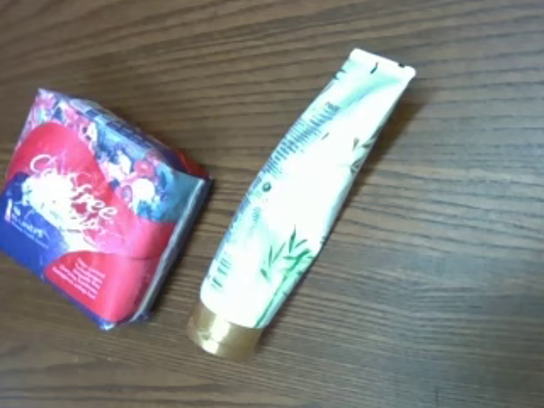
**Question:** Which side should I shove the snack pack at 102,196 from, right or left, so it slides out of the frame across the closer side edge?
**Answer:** right

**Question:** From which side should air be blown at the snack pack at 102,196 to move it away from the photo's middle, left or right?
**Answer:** right

